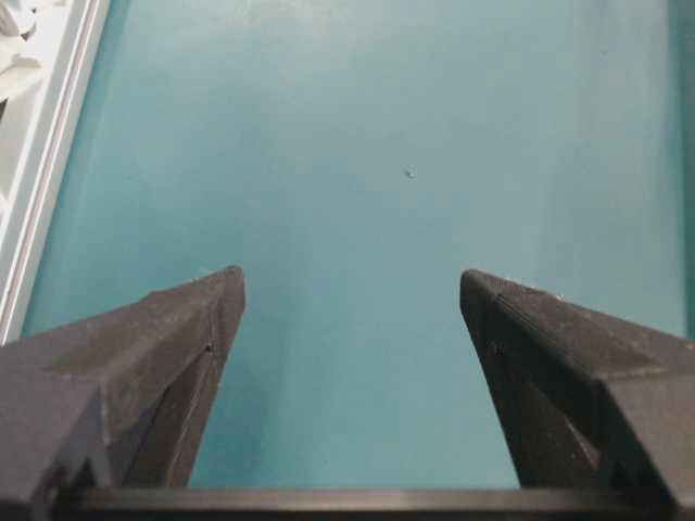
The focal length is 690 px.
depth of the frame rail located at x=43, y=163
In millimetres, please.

218 mm

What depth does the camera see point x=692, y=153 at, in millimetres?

255 mm

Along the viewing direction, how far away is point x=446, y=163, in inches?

9.8 in

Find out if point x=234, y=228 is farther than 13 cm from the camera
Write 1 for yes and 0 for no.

1

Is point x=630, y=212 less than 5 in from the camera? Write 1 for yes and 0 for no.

0

